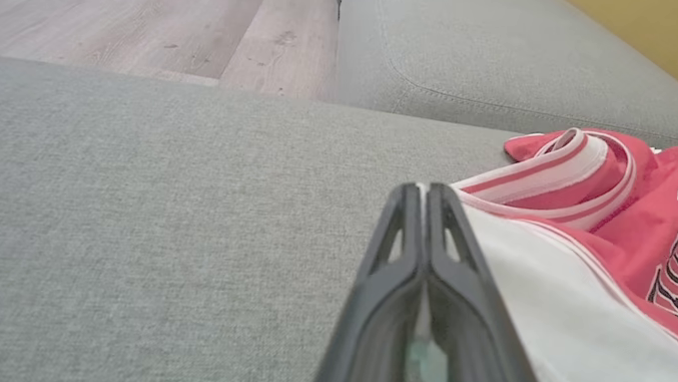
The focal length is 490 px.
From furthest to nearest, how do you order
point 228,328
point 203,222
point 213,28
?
point 213,28, point 203,222, point 228,328

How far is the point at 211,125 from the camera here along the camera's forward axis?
31.2 cm

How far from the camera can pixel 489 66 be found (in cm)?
58.5

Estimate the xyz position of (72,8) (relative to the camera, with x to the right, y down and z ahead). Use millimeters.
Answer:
(-695, -483, 1374)

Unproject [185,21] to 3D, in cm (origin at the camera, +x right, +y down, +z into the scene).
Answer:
(-42.7, -48.0, 144.0)

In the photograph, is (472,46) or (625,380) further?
(472,46)

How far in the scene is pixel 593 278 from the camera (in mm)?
160

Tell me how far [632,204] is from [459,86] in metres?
0.344

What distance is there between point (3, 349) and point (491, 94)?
0.506 meters

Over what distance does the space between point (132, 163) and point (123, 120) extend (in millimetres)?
50

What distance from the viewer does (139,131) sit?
0.960 ft

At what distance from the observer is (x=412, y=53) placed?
0.604 metres

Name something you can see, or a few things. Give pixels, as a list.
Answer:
- sleeve (582, 338)

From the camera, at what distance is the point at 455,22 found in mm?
687

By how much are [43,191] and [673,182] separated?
1.031 ft

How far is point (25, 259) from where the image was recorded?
20.6 cm

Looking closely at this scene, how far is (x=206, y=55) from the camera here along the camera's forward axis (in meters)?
1.287

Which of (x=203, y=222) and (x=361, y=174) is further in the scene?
(x=361, y=174)
